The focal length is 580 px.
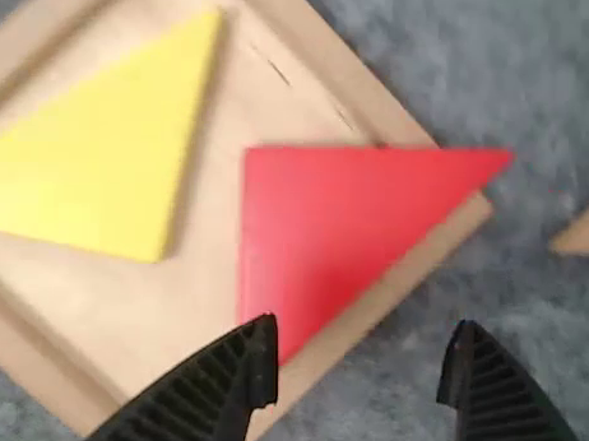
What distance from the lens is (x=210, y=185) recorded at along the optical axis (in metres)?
0.158

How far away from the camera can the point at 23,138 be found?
5.77 inches

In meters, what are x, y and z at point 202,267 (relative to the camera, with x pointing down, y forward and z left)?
(0.013, 0.160, 0.026)

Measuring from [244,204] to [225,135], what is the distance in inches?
0.78

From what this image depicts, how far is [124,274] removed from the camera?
0.158 meters

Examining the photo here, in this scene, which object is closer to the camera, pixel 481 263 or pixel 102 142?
pixel 102 142

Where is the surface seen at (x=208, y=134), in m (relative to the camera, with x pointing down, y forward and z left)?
(-0.023, 0.157, 0.023)

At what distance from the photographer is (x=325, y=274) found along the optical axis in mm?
156

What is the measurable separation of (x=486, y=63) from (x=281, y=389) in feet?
0.351

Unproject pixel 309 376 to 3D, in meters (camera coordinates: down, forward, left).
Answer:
(0.043, 0.157, -0.004)

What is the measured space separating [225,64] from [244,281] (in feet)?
0.191

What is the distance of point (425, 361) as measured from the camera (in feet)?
0.553

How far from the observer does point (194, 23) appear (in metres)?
0.148

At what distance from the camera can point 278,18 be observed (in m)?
0.150

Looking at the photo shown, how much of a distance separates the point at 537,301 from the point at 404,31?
87 mm

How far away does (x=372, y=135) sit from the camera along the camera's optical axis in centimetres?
15.7

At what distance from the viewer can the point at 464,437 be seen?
9.1 centimetres

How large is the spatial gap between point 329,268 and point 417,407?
0.169ft

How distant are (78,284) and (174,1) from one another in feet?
0.260

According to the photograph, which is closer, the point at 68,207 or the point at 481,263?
the point at 68,207
